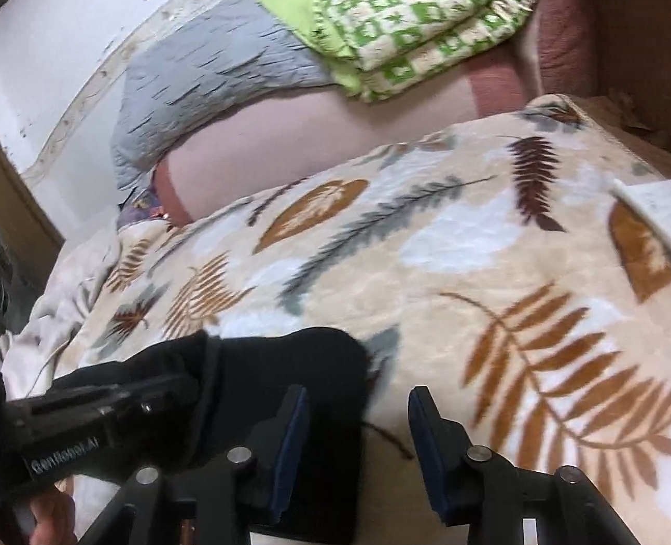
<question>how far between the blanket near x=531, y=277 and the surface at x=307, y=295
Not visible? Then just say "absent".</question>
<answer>Roughly 18.7 cm in a straight line.</answer>
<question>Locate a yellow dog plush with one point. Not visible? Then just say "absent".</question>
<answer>absent</answer>
